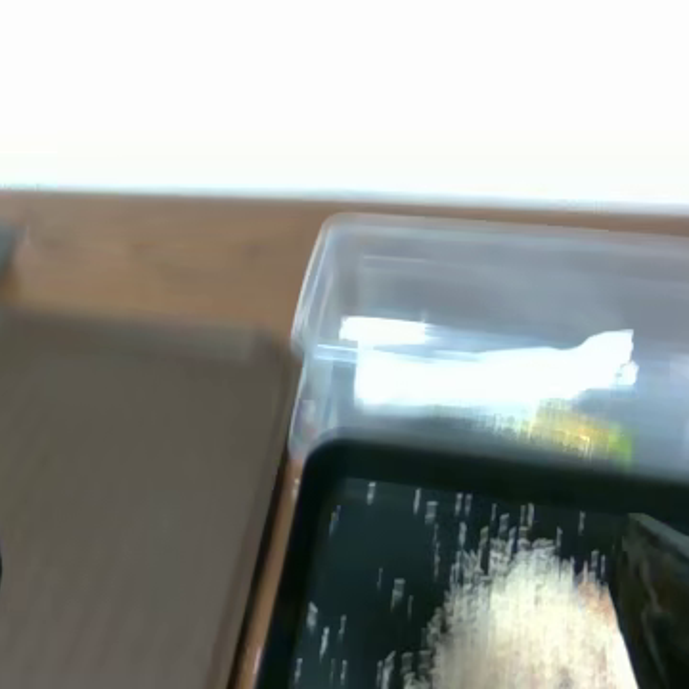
Looking at the gripper, is the black tray at (364, 536) off to its left or its right? -> Right.
Tell me the along-axis distance from the gripper's tips to the black tray at (364, 536). Report lengths in meters. -> 0.217m.
